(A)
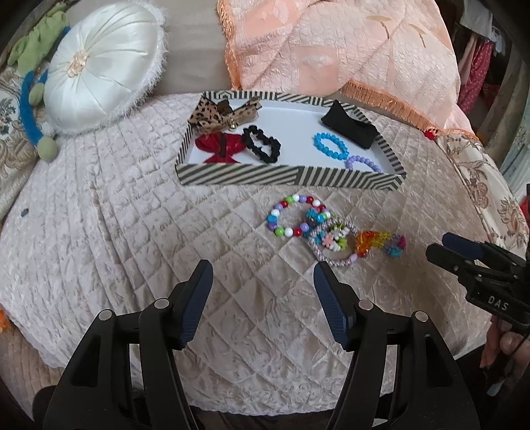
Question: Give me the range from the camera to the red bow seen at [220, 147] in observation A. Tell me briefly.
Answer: Around 263 millimeters.

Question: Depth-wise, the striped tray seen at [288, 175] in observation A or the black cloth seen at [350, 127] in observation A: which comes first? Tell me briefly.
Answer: It looks like the striped tray is nearer.

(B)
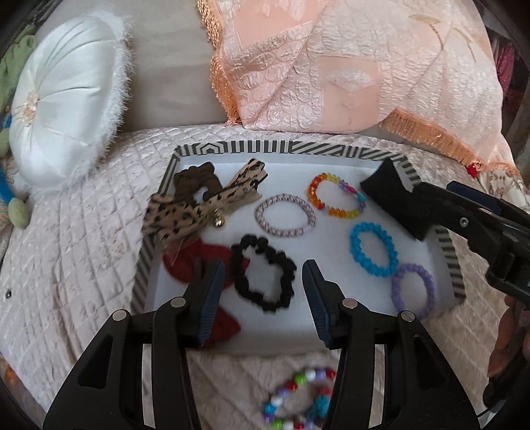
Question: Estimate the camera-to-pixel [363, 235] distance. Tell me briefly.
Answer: About 206 millimeters.

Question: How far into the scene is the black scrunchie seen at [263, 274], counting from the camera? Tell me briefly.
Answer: Its depth is about 181 millimeters.

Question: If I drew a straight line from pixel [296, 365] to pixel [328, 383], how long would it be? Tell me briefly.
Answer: Roughly 35 millimeters.

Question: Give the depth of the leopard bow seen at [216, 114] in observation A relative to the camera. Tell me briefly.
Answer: Depth: 284 millimeters.

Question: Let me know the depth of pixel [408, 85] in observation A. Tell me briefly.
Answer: It's about 371 millimeters away.

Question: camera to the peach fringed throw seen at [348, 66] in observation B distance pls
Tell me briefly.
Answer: The depth is 233 millimeters.

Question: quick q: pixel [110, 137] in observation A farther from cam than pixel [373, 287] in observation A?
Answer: yes

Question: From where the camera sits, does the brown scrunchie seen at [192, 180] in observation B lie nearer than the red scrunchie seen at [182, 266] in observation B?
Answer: no

